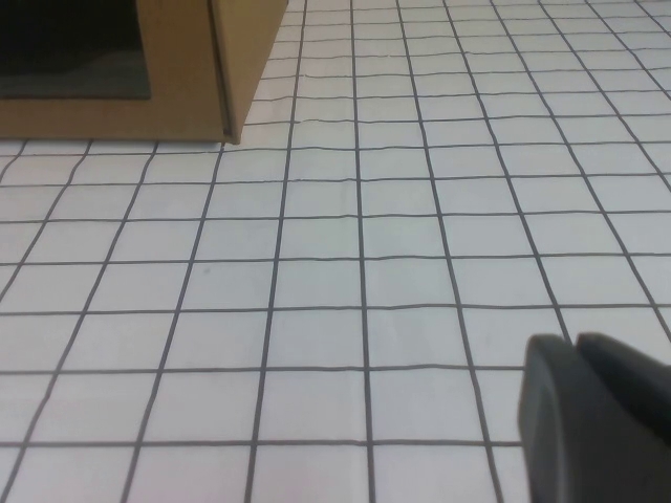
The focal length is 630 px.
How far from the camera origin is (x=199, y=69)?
1.355 ft

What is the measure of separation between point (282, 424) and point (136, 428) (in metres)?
0.062

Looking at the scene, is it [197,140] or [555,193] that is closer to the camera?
[555,193]

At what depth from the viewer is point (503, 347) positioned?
29.9 cm

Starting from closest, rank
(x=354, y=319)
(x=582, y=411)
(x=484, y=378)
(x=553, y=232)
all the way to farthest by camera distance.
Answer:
(x=582, y=411)
(x=484, y=378)
(x=354, y=319)
(x=553, y=232)

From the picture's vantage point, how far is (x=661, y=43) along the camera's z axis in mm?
564

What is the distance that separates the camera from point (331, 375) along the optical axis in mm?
290

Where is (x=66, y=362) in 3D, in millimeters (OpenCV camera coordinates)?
(-124, 49, 303)

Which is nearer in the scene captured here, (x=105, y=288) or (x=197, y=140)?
(x=105, y=288)

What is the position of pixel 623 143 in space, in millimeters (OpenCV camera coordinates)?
(202, -79, 437)

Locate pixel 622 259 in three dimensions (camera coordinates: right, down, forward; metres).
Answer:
(0.159, 0.001, 0.345)

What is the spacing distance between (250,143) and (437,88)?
163mm

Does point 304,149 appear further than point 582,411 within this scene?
Yes

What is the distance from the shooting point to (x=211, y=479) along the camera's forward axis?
0.252 m

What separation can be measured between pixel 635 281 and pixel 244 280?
0.672 feet

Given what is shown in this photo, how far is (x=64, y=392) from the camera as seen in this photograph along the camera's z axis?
0.289m

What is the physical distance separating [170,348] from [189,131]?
19.3cm

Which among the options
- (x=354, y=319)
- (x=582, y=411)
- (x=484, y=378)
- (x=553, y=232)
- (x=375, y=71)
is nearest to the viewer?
(x=582, y=411)

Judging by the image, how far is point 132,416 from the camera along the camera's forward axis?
10.92 inches

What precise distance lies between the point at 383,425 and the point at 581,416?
20.5 cm

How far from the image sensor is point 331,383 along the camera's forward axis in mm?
287

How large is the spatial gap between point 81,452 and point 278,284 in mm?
125

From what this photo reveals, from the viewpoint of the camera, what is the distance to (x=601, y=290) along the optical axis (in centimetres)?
32.7
